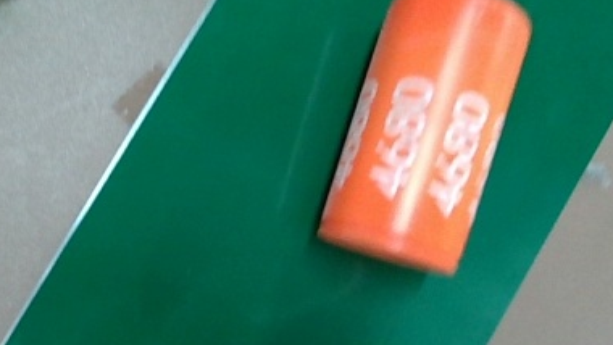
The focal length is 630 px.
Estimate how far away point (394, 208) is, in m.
0.193
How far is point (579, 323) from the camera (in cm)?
31.9
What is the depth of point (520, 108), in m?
0.226
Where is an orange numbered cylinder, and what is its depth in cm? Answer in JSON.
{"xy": [439, 84], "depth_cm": 19.0}
